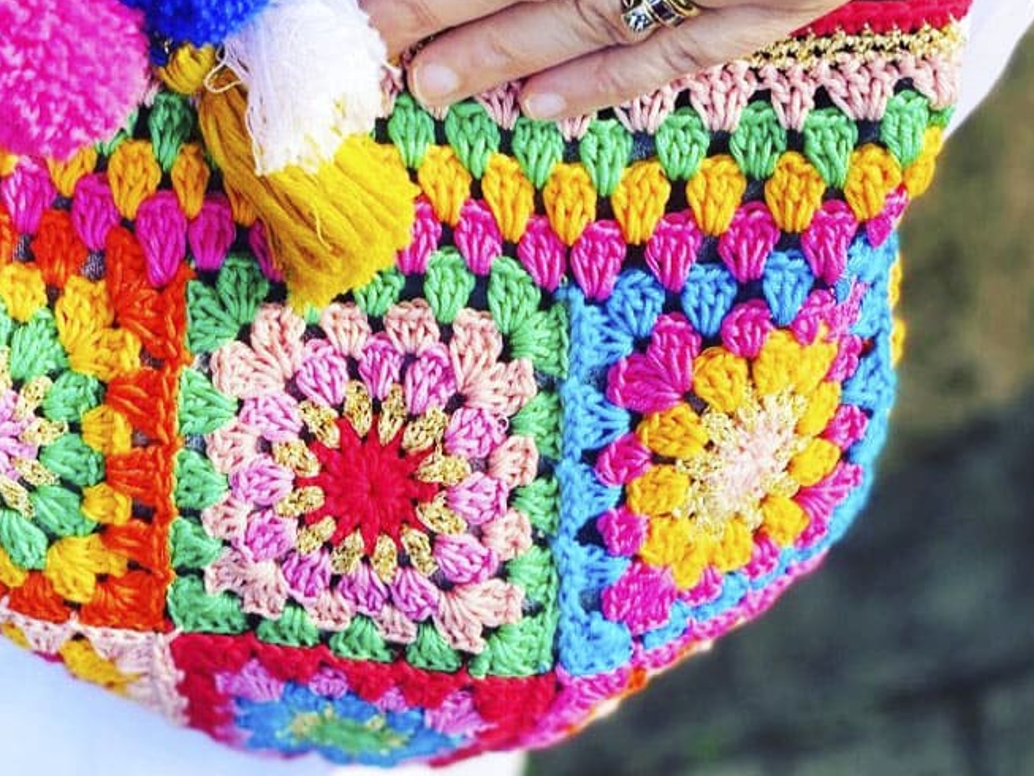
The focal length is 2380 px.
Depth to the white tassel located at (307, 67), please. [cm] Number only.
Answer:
62.8
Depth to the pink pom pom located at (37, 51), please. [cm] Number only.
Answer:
63.3
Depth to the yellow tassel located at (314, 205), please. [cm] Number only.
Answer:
64.7
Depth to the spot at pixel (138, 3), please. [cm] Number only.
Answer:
63.8
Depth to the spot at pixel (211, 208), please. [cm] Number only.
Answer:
68.4
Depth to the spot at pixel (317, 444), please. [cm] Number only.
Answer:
72.0
